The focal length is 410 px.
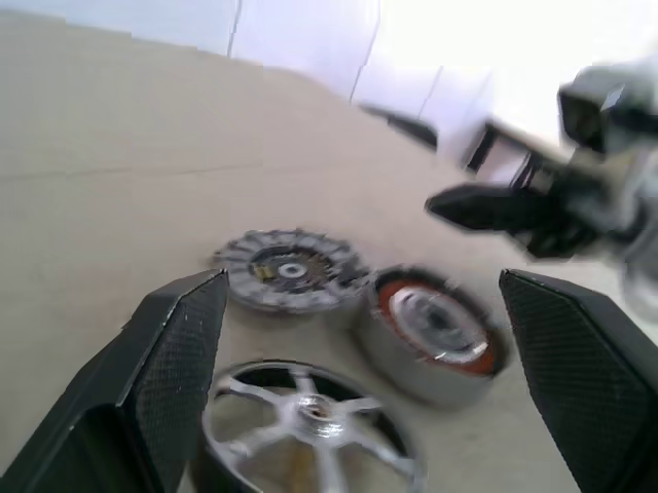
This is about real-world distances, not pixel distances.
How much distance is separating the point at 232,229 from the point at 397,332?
0.132 m

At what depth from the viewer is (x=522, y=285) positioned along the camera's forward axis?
93mm

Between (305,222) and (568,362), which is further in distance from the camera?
(305,222)

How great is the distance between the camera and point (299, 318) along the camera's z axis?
0.754 feet

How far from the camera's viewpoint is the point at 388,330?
0.691ft

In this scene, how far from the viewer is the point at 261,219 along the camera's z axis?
0.995 feet

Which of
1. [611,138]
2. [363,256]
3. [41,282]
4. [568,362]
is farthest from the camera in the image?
[363,256]

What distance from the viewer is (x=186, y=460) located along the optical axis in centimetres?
7.5

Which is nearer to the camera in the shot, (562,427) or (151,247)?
(562,427)

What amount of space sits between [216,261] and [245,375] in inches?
3.75

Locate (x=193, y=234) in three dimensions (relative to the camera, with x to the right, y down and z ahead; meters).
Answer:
(-0.086, -0.010, 0.253)

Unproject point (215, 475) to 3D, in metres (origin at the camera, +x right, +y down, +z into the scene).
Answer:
(-0.035, 0.069, 0.121)

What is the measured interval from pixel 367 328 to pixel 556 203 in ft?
0.445

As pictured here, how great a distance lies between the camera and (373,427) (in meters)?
0.160

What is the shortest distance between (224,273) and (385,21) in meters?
0.961

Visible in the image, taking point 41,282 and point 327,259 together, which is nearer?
point 41,282

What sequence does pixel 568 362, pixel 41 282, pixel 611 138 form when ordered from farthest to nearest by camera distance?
pixel 611 138, pixel 41 282, pixel 568 362

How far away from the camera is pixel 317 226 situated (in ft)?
1.082

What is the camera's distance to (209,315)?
0.294ft

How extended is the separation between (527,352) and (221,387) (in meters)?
0.111

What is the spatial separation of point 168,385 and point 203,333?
0.72 inches

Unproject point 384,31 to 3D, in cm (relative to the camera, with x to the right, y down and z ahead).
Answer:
(12.5, -50.2, 90.7)

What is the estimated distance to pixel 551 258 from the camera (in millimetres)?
250
